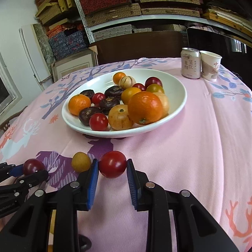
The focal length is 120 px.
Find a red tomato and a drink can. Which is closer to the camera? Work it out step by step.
Red tomato: at (112, 164), depth ≈ 11.3 cm
Drink can: at (191, 63), depth ≈ 23.9 cm
Compare the depths: 11.3 < 23.9
Closer: red tomato
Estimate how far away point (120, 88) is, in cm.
24.6
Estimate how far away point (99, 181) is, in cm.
14.4
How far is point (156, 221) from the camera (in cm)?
4.4
